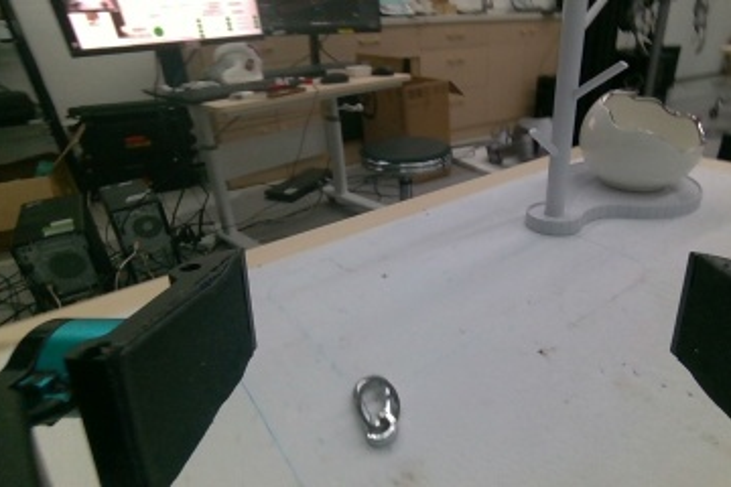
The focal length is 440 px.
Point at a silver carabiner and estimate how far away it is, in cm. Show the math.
Pixel: (374, 390)
Endpoints: (361, 416), (399, 402)
Size in the image = √((399 - 361)² + (416 - 402)²) = 40 px
Physical size ≈ 2.4 cm
Depth = focal length × physical size / size in the image = 440 × 2.4 / 40 = 26.4 cm
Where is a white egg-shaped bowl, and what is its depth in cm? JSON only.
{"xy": [640, 138], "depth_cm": 46.6}
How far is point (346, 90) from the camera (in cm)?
154.9
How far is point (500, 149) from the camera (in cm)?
263.3
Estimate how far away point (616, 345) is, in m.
0.31
